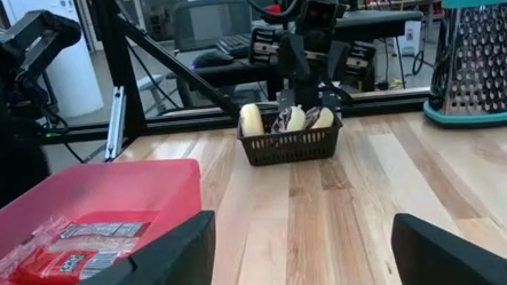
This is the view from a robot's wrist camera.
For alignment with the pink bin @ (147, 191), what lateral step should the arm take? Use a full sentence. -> Measured sideways from the fingers, the position of the pink bin @ (147, 191) is 16.9 cm to the left.
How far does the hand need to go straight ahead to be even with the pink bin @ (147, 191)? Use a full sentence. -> In the pointing direction, the distance still to close between the jaws and the pink bin @ (147, 191) is 33.5 cm.
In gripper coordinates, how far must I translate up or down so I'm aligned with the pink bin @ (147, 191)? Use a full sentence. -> In the tool frame, the vertical correction needed to align with the pink bin @ (147, 191) is 14.3 cm down.
